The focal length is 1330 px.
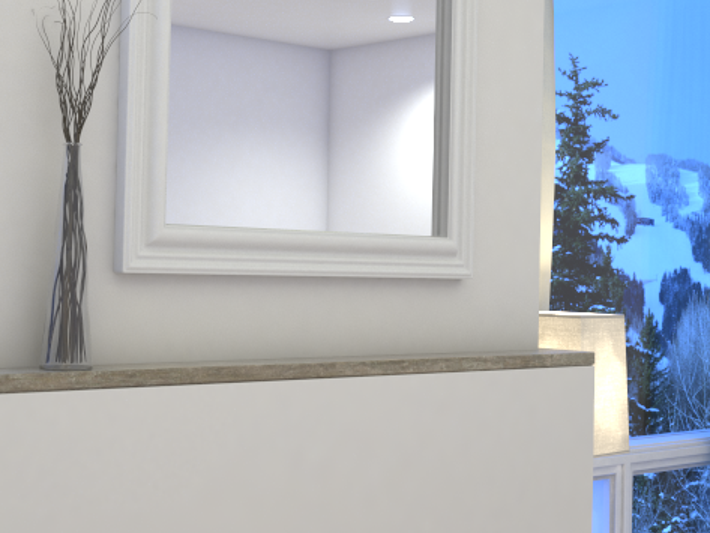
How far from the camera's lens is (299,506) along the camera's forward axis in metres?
2.29

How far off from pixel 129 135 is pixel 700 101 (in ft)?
8.16

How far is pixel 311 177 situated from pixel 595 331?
94cm

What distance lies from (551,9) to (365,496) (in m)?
1.52

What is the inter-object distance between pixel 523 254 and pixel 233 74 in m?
0.85

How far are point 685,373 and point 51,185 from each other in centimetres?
256

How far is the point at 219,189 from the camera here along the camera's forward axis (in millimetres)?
2269

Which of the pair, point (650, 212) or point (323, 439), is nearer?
point (323, 439)

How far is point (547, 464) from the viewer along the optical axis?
2.75m

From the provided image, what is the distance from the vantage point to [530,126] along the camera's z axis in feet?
9.37

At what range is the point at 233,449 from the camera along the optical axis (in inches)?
86.0

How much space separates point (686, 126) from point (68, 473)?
105 inches

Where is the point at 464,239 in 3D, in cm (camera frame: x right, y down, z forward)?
(22, -5, 268)

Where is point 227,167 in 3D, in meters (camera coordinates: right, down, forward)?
(-0.22, -0.17, 2.28)

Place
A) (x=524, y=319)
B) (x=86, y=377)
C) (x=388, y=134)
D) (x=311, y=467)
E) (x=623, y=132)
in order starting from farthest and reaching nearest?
(x=623, y=132), (x=524, y=319), (x=388, y=134), (x=311, y=467), (x=86, y=377)

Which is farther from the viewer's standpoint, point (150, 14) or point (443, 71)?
point (443, 71)

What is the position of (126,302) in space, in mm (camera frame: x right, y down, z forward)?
(-373, 59, 2153)

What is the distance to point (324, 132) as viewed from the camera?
2.43 m

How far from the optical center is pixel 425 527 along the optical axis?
8.21 ft

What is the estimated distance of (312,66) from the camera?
2412 millimetres

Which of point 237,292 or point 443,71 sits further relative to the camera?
point 443,71

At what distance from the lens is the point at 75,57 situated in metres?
2.08

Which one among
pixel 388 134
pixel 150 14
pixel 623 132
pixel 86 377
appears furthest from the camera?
pixel 623 132
